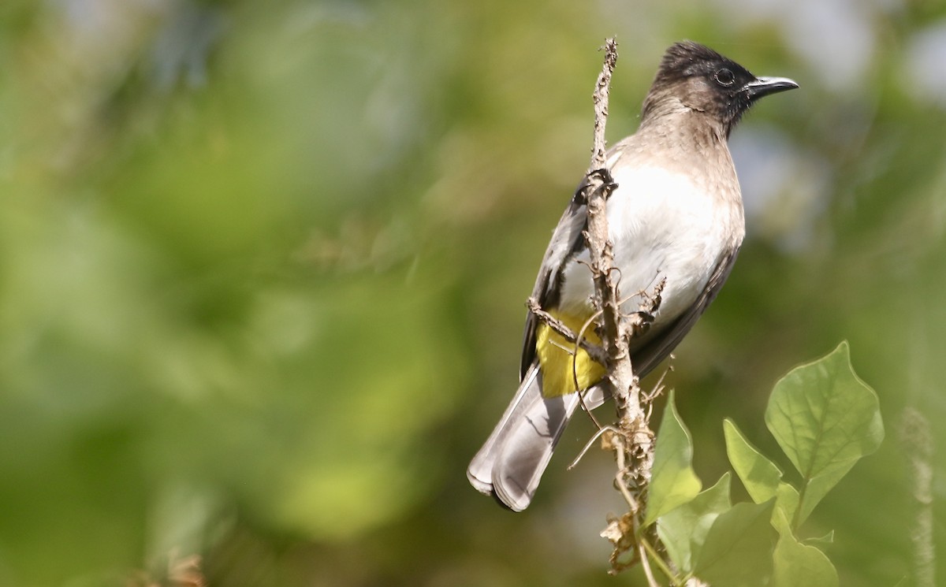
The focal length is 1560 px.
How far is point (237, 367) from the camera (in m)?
0.50
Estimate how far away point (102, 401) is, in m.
0.46
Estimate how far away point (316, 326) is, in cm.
51.4
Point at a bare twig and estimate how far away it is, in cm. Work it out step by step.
Position in the image: (616, 341)
Opposite edges: (605, 42), (651, 583)
Size in pixels = sqrt((651 - 605)^2 + (583 - 42)^2) = 543 px
Actual size ≈ 16.5 cm
Depth = focal length * actual size / size in pixels = 1560 * 16.5 / 543 = 47.4 cm
